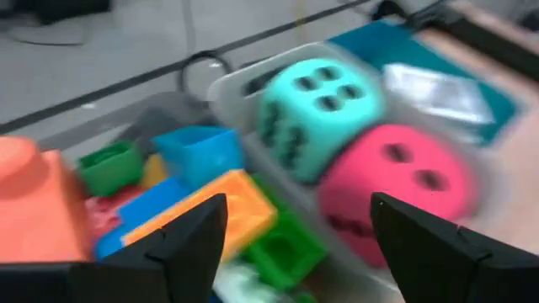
Starting at the cyan die at x=322, y=98 in the picture, which direction, left or right, leads horizontally to the green brick at x=111, y=169?
left

A hand reaching in from which edge of the photo is more likely to knock the red die at x=397, y=162, left or right?
right

An instruction says 'move ___ from the cyan die at x=322, y=98 to reach the green brick at x=111, y=169' in the camera's view. Which word would make it wrong, right or left?
right

